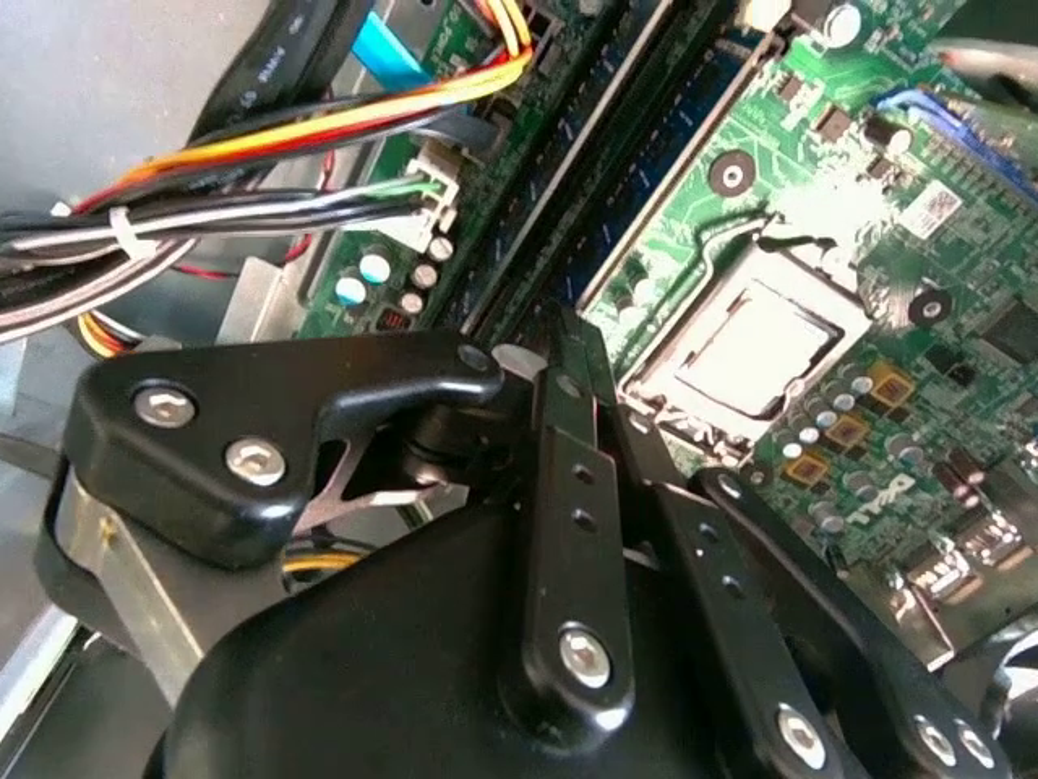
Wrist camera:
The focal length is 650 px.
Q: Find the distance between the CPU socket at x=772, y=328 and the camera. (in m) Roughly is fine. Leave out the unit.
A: 0.18
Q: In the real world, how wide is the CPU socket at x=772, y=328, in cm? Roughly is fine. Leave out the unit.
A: 6
